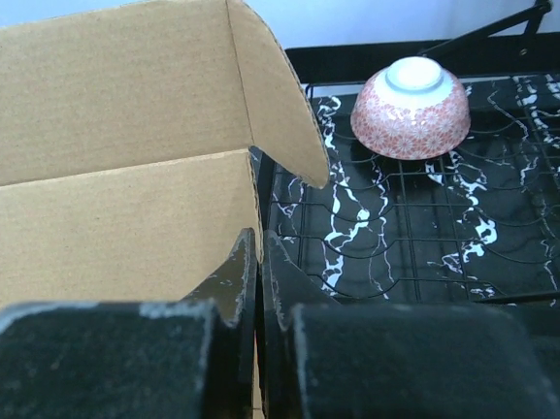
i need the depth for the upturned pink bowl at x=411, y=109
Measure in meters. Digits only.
0.343
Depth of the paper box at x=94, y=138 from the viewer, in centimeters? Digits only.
14.6
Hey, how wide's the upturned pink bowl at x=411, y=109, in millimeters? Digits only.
105
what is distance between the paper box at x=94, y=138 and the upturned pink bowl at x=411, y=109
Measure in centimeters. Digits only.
28.5
